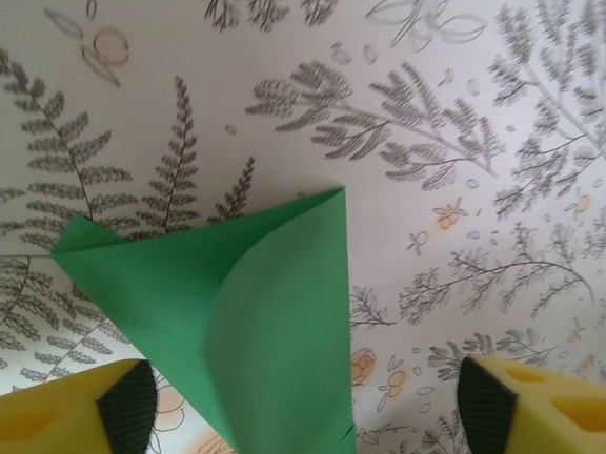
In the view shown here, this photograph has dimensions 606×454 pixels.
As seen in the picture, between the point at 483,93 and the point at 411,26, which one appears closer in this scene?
the point at 411,26

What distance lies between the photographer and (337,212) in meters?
0.134

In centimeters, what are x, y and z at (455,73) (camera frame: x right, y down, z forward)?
(5.3, -5.3, 14.2)

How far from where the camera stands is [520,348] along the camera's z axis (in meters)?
0.221

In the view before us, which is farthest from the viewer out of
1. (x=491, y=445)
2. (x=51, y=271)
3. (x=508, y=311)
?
(x=508, y=311)

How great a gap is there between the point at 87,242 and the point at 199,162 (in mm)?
34

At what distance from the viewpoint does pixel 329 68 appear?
0.119 metres

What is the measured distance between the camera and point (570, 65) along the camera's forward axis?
171 mm

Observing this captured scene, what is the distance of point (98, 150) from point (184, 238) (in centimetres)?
3.0

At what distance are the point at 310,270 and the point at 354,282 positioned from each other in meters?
0.025

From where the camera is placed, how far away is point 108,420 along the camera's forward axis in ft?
0.239

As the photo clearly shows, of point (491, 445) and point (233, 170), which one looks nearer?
point (491, 445)

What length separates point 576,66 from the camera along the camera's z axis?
172 millimetres

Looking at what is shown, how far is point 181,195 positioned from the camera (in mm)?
109

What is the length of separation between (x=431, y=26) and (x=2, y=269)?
0.458 ft

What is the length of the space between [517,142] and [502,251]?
0.163ft

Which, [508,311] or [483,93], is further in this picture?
[508,311]

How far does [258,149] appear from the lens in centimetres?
11.6

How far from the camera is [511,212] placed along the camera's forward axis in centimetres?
18.1

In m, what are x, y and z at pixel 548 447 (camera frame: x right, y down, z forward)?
(0.036, 0.033, 0.061)

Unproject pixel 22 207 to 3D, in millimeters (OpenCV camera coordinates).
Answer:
(-64, -4, 92)

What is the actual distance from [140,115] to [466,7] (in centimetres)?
11.1

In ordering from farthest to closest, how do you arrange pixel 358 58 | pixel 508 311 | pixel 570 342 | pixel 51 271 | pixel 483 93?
pixel 570 342
pixel 508 311
pixel 483 93
pixel 358 58
pixel 51 271
